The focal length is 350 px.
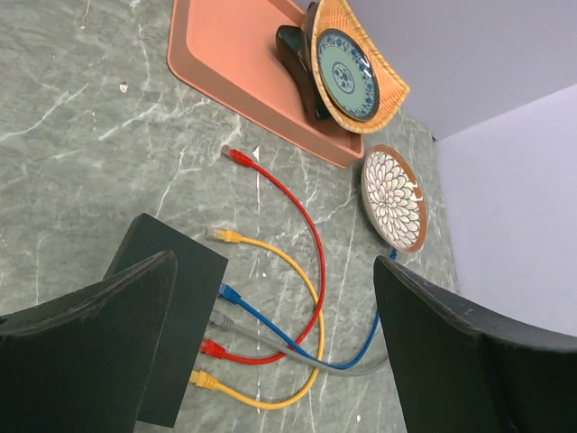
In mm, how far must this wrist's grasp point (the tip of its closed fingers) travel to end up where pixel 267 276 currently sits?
290

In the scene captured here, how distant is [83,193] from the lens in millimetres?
312

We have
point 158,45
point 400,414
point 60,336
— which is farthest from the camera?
point 400,414

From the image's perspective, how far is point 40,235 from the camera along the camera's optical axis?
0.925 ft

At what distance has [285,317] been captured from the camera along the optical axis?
436 mm

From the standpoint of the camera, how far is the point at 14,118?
0.290 metres

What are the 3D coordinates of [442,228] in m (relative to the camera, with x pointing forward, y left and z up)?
(0.837, -0.369, -0.023)

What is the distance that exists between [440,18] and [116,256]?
2.104ft

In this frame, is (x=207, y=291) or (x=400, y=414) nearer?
(x=207, y=291)

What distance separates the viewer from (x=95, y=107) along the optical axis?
0.339 metres

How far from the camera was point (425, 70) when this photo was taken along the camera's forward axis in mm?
731

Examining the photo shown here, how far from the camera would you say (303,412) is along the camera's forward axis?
0.417 m

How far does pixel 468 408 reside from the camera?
7.2 cm

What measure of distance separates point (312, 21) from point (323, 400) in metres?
0.515

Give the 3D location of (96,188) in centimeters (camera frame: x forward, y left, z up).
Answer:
(32.1, 17.4, 2.7)

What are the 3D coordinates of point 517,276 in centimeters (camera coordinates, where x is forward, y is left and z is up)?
(77.7, -51.3, -12.8)

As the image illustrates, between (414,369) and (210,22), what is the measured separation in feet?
1.593

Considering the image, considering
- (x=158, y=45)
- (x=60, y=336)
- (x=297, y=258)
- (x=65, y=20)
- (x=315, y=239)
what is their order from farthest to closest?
(x=315, y=239) → (x=297, y=258) → (x=158, y=45) → (x=65, y=20) → (x=60, y=336)

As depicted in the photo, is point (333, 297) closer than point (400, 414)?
Yes

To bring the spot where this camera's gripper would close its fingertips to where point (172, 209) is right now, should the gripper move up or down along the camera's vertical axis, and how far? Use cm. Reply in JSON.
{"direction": "up", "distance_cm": 2.7}

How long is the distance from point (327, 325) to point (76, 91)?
39.9 centimetres

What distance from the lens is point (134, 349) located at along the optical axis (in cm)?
11.1

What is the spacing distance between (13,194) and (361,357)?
0.450 meters

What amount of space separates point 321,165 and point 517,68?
500mm

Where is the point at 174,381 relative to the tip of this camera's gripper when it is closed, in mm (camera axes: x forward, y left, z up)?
(151, 91, -121)

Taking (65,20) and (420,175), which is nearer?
(65,20)

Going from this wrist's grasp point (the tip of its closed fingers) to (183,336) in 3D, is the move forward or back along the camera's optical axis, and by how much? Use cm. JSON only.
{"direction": "forward", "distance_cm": 16.7}
